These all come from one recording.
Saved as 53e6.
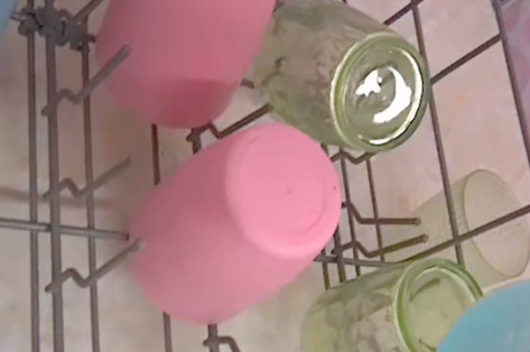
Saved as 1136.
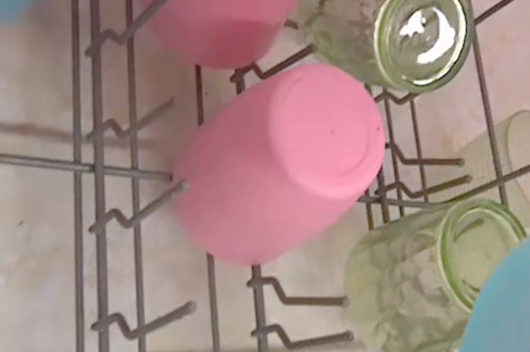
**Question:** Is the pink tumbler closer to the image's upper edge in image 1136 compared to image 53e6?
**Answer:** yes

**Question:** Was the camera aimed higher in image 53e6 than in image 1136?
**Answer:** yes

